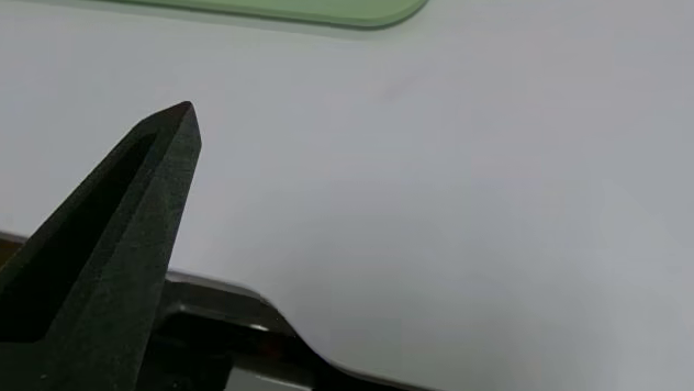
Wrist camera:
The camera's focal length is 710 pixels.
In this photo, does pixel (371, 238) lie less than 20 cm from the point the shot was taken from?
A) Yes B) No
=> B
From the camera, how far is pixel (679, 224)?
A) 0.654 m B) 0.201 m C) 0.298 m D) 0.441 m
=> C
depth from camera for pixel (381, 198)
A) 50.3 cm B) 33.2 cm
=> B
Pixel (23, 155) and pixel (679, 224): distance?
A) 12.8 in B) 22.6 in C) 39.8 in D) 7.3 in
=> A
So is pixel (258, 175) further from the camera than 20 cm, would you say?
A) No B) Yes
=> B
